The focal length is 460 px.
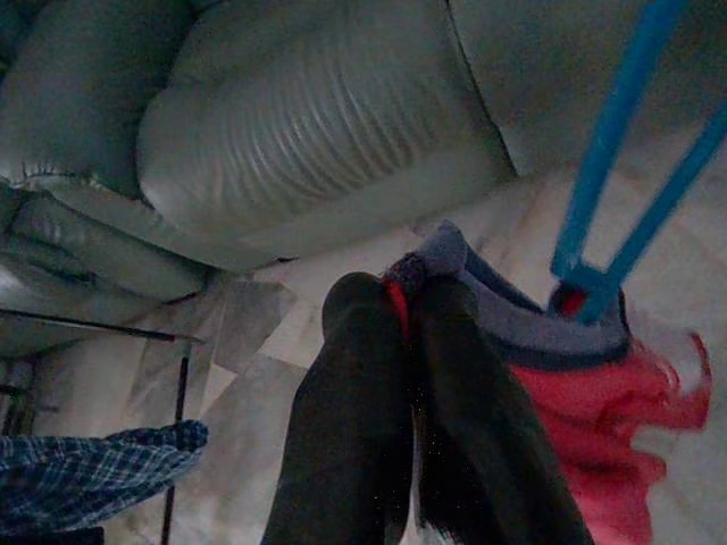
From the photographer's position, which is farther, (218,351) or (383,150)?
(218,351)

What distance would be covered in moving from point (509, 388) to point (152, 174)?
0.731 meters

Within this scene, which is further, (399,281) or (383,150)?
(383,150)

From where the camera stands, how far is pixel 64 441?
398 mm

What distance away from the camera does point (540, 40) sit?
474 millimetres

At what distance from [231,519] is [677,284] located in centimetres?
83.2

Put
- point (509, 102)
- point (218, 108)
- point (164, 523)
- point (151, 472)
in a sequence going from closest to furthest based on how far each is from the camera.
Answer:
point (151, 472)
point (509, 102)
point (218, 108)
point (164, 523)

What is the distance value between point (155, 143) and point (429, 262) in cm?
71.4

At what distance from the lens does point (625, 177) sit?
0.703 m

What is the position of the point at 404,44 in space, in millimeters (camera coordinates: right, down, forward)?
(39, -259, 506)

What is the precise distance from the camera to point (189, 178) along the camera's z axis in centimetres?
65.9

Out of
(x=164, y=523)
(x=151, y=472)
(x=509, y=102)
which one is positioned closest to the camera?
(x=151, y=472)

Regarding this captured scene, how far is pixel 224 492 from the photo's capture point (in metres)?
0.860

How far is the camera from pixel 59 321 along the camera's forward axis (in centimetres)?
88.9

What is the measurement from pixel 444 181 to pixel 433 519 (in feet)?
2.127

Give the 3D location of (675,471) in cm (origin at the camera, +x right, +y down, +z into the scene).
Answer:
(36.9, 23.6, 54.8)

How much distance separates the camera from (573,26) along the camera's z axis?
464 millimetres

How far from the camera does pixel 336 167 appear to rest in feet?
2.007

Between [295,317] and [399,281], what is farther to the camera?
[295,317]

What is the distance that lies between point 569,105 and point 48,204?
83.2 cm

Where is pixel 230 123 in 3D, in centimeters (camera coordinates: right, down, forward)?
(-19.2, -21.0, 62.2)

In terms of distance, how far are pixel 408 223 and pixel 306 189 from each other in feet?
0.771

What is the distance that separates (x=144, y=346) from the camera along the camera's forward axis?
1126mm
